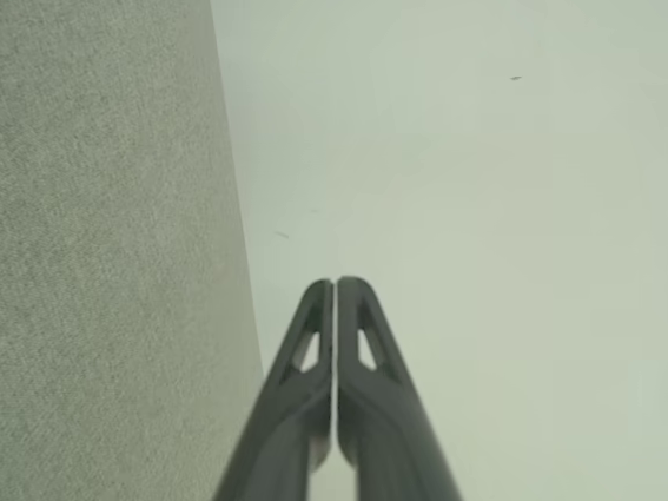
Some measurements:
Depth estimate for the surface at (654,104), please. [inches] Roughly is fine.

21

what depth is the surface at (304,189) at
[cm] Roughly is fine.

59

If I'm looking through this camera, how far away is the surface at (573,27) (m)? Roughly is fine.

0.51

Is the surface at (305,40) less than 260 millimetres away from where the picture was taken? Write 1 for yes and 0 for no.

0

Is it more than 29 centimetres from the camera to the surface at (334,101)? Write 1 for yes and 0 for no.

1

